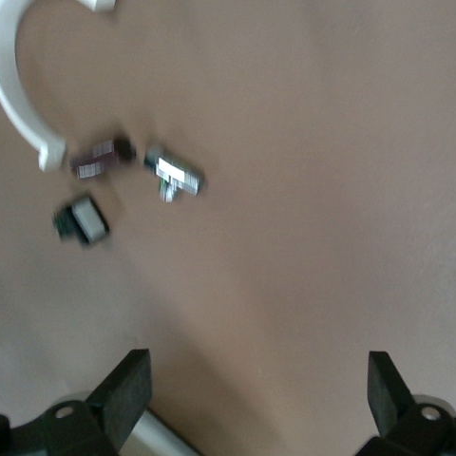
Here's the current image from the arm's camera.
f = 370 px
[request] From the wrist camera, does the white curved clip show up left or right of the gripper?
[reply] That's left.
[request] Tell me whether the jaws would still fall short of the white curved clip once pushed 5.4 in along their axis. True or false?
[reply] True.
[request] Would you say the end effector should go up or down, in its camera view, to point directly at the white curved clip?
[reply] I'd say up.
